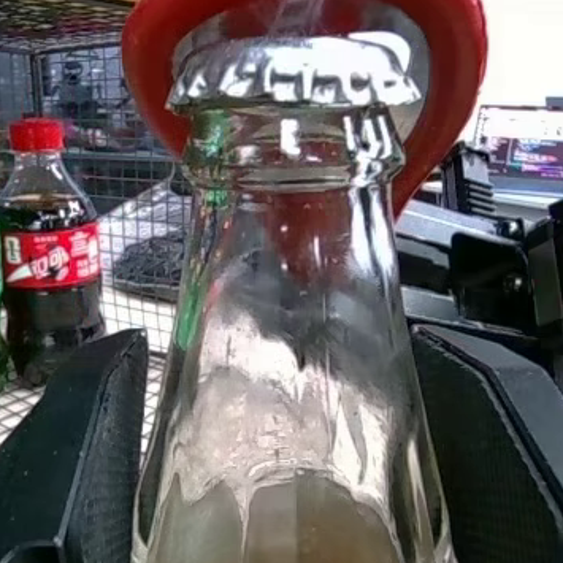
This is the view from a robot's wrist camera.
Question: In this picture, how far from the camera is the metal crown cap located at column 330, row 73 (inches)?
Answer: about 2.9 in

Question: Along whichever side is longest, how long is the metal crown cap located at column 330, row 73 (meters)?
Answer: about 0.028 m

